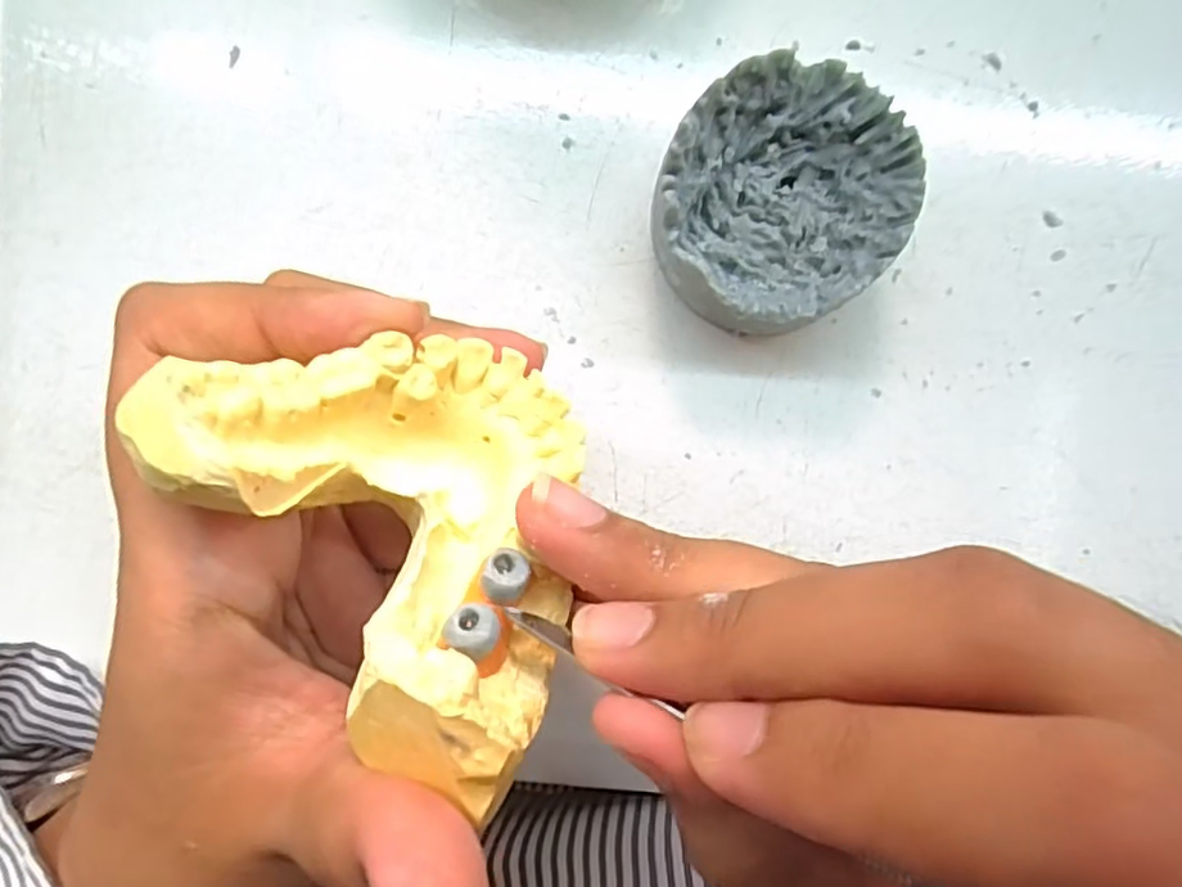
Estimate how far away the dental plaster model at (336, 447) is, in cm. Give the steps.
Edge pixels: (477, 339), (477, 830)
Actual size ≈ 7.4 cm
Size in pixels = 830 - 339 = 491 px
Focal length ≈ 760 px
Distance = focal length × actual size / size in pixels = 760 × 7.4 / 491 = 11.5 cm
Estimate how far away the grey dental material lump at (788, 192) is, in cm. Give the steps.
Edge pixels: (788, 49), (788, 332)
Actual size ≈ 6.0 cm
Size in pixels = 332 - 49 = 283 px
Distance = focal length × actual size / size in pixels = 760 × 6.0 / 283 = 16.1 cm
